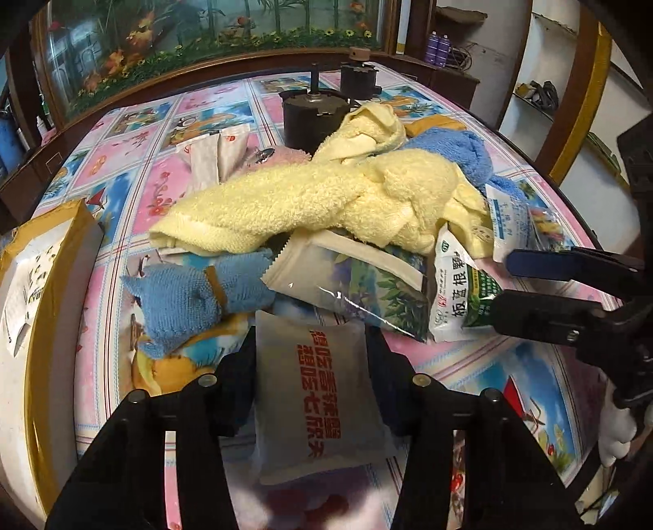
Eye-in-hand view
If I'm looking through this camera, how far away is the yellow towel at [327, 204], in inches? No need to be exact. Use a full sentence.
The camera is separated from the yellow towel at [327, 204] by 5 inches.
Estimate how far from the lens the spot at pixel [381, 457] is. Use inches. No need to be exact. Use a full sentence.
The range from the camera to the spot at pixel [381, 457] is 3 inches.
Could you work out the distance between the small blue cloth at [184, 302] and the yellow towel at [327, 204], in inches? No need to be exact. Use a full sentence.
Measured point to point, the small blue cloth at [184, 302] and the yellow towel at [327, 204] are 3 inches apart.
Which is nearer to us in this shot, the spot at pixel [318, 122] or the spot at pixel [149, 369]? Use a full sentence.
Between the spot at pixel [318, 122] and the spot at pixel [149, 369], the one more in the foreground is the spot at pixel [149, 369].
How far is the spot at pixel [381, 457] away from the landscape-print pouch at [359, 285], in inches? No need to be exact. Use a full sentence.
The spot at pixel [381, 457] and the landscape-print pouch at [359, 285] sit about 3 inches from each other.
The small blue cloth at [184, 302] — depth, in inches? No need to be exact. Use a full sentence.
The small blue cloth at [184, 302] lies at roughly 4 inches from the camera.
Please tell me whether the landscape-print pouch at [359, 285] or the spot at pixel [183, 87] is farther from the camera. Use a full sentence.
Of the landscape-print pouch at [359, 285] and the spot at pixel [183, 87], the one with the larger depth is the spot at pixel [183, 87].
